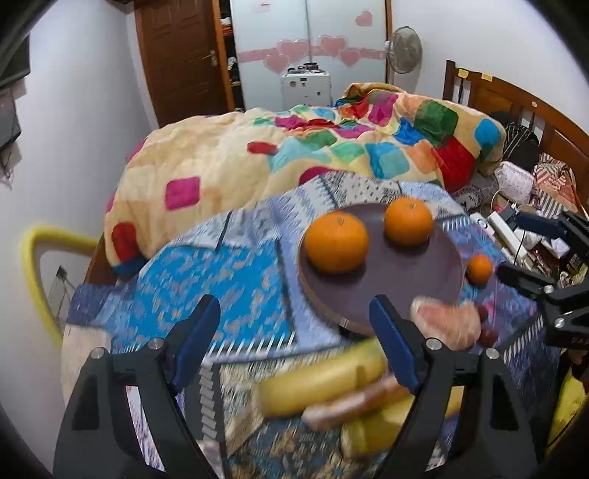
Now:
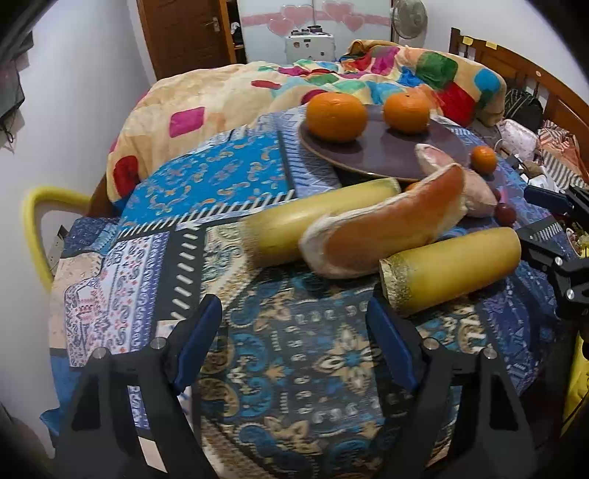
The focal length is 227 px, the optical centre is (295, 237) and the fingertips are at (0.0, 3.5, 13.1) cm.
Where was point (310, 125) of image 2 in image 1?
[309, 253]
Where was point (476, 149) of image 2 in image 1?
[473, 260]
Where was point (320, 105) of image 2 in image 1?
[321, 239]
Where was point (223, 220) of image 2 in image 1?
[233, 362]
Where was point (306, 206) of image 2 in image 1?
[307, 379]
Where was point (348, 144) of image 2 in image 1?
[347, 275]
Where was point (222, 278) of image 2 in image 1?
[239, 417]
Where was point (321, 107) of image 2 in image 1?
[321, 245]
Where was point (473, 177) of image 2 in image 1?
[465, 314]
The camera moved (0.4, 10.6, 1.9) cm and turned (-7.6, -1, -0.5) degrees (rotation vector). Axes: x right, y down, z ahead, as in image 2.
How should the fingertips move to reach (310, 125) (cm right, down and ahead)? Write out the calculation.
Match in image 1: (309, 253)
Lens distortion: too large to triangulate
Estimated depth ~ 21.5 cm
Right of the camera ~ 1.5 cm
Down from the camera ~ -11.6 cm
Offset = (right, down, depth) - fingertips = (1.5, -11.6, 21.5) - (0.0, 3.5, 13.1) = (1.5, -15.1, 8.4) cm
Would closing now pinch that exact spot? no
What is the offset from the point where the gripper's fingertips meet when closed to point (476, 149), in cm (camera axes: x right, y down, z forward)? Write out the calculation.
Match in image 1: (473, 260)
Lens distortion: too large to triangulate
Estimated depth ~ 18.7 cm
Right of the camera ~ 21.3 cm
Down from the camera ~ -10.3 cm
Offset = (right, down, depth) - fingertips = (21.3, -10.3, 18.7) - (0.0, 3.5, 13.1) = (21.3, -13.8, 5.6) cm
Would closing now pinch that exact spot? no
